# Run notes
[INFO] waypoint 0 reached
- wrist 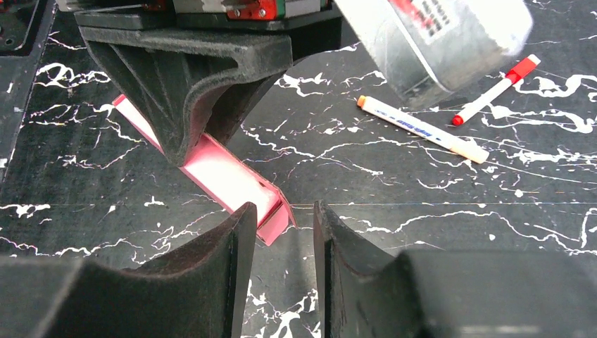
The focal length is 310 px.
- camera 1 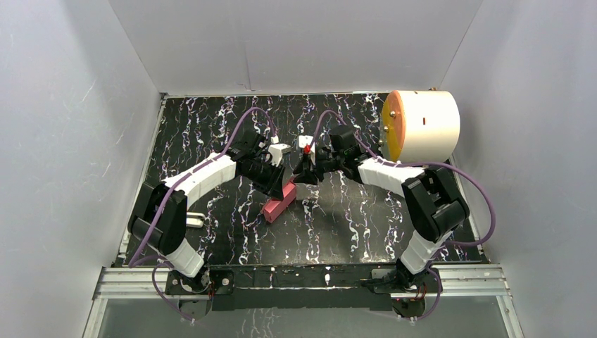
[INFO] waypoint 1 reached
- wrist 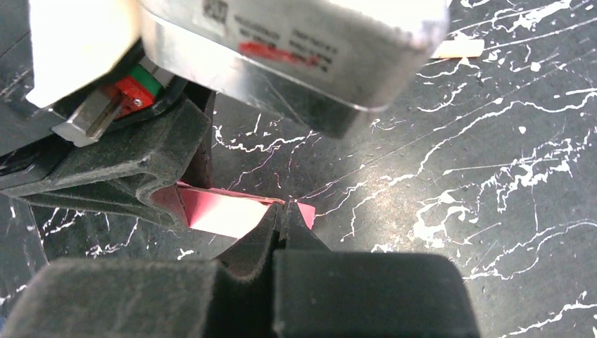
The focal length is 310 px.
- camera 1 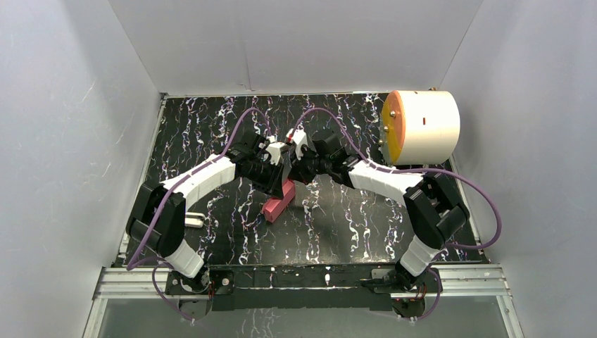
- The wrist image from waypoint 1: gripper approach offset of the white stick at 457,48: 5.3 inches
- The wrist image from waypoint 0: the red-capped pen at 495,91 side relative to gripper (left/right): right
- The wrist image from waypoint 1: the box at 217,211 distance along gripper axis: 0.4 inches
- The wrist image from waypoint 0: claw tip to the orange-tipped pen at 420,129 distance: 6.9 inches
